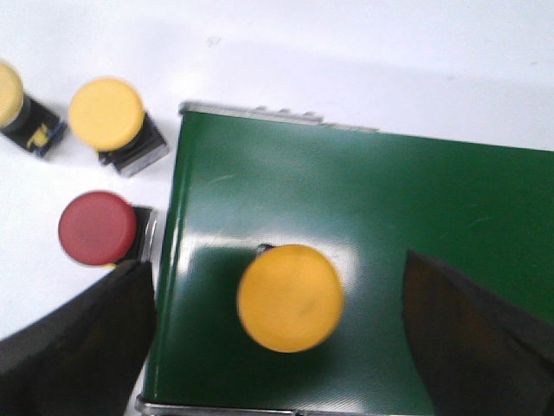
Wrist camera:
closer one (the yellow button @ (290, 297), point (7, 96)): the yellow button @ (290, 297)
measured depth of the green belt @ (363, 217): 23.6 centimetres
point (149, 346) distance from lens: 10.7 centimetres
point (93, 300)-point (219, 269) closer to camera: point (93, 300)
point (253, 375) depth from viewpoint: 21.8 centimetres
